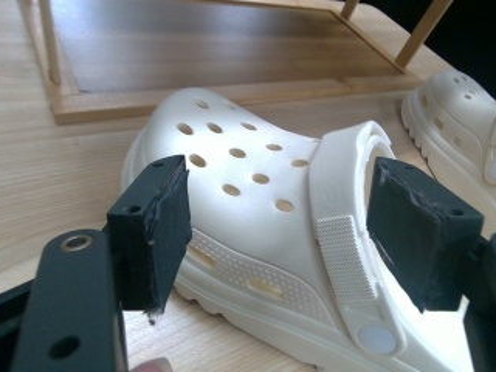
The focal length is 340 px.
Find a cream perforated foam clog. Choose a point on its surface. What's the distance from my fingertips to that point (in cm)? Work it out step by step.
Where the fingertips would meet: pixel (273, 171), depth: about 10.8 cm
Cream perforated foam clog: pixel (282, 268), depth: about 15.4 cm
Forward = object depth - fingertip depth = 15.4 - 10.8 = 4.6 cm
Right of the fingertips: about 0.6 cm
Down from the fingertips: about 4.2 cm
Straight-line distance = sqrt(forward^2 + right^2 + down^2) = sqrt(4.6^2 + 0.6^2 + 4.2^2) = 6.3 cm
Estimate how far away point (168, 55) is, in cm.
33.2
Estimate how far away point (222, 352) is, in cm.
17.7
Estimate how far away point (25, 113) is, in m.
0.237
